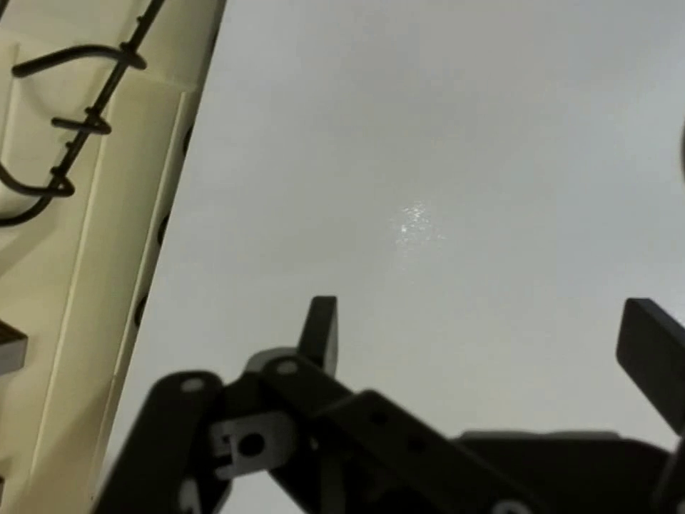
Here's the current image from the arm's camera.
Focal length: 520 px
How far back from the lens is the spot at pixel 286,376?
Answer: 0.112 meters or so.
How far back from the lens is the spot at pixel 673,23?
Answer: 0.320 meters or so.
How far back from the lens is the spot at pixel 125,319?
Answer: 0.601 meters or so.
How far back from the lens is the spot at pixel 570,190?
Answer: 0.358 meters or so.
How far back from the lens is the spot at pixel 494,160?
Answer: 0.378 meters or so.
